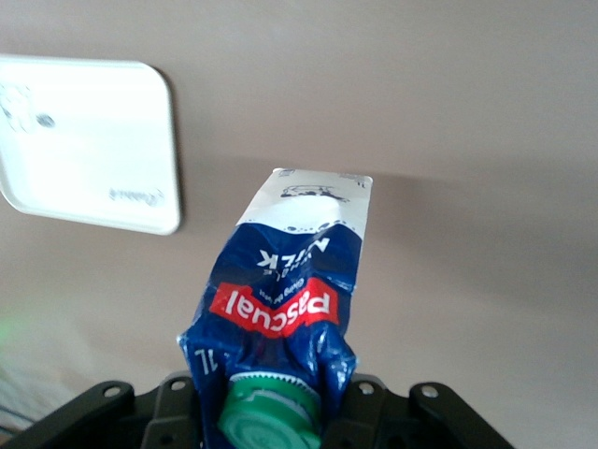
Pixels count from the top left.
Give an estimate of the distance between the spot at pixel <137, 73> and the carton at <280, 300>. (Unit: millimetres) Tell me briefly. The straight-line distance between the spot at pixel <137, 73> and the carton at <280, 300> is 405 millimetres.
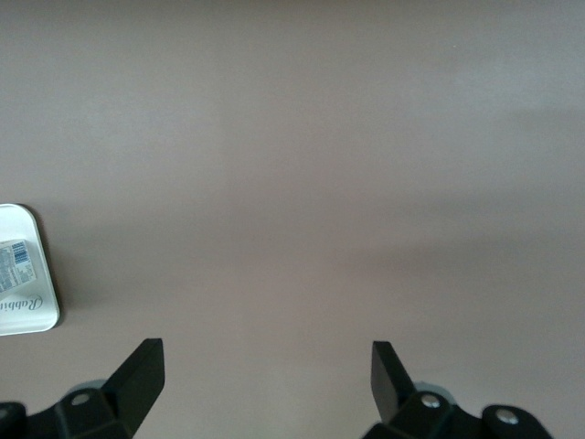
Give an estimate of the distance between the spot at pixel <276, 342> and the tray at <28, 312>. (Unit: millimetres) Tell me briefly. The straight-line distance between the spot at pixel <276, 342> and the tray at <28, 312> is 420 millimetres.
